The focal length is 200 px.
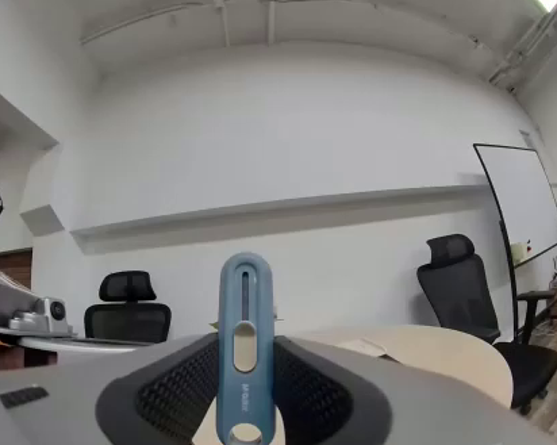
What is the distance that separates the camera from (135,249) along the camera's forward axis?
109.2 centimetres

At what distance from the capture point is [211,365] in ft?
0.278

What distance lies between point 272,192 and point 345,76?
125.1 cm

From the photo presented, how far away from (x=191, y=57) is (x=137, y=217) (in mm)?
1505

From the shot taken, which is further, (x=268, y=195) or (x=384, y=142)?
(x=384, y=142)

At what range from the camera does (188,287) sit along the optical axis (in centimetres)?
107.9

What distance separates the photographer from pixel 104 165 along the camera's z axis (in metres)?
1.075

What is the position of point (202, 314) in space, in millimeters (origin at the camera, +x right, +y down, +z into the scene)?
(-427, 531, 1050)

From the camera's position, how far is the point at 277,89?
135.4 cm

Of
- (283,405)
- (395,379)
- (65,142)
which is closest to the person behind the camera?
(395,379)

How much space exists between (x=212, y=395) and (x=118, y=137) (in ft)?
5.559

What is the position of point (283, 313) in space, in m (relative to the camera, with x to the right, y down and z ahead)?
(0.036, 0.513, 1.104)

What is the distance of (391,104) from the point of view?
1438 millimetres

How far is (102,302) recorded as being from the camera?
964 mm

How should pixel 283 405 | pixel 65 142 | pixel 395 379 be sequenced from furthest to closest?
pixel 65 142 > pixel 283 405 > pixel 395 379

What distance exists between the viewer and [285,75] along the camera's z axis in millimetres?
1413

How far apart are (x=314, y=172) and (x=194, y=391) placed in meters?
1.202

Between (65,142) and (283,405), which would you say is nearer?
(283,405)

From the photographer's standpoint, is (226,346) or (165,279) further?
(165,279)

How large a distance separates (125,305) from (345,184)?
1.447m

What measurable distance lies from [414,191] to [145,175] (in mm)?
1767

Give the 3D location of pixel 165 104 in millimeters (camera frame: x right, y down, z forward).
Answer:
(-806, -885, 1244)

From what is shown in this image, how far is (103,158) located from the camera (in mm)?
1087
